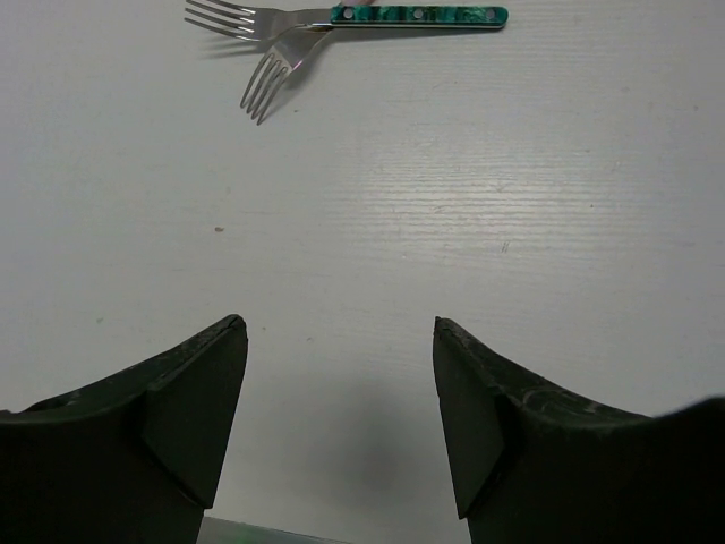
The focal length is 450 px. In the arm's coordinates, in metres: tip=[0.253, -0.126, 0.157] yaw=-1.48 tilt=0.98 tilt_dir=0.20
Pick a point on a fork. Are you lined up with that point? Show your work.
Fork: pixel (296, 44)
Going straight down, the gripper lands at: (384, 319)
Offset right in the image ≈ -0.059 m
Offset up in the image ≈ 0.189 m
Image right, in the arm's axes = (cos(yaw), sin(yaw)) = (cos(-1.48), sin(-1.48)) = (0.091, -0.996)
Image up, in the arm's axes = (-sin(yaw), cos(yaw)) = (0.996, 0.091)
Move = offset right * image right + offset up * image up = -0.059 * (0.091, -0.996) + 0.189 * (0.996, 0.091) = (0.183, 0.076) m
New position = tip + move = (0.253, -0.126) + (0.183, 0.076) = (0.436, -0.050) m
Length of the move = sqrt(0.183^2 + 0.076^2) = 0.198 m
Lined up (within 0.02 m)? 0.198 >= 0.02, so no
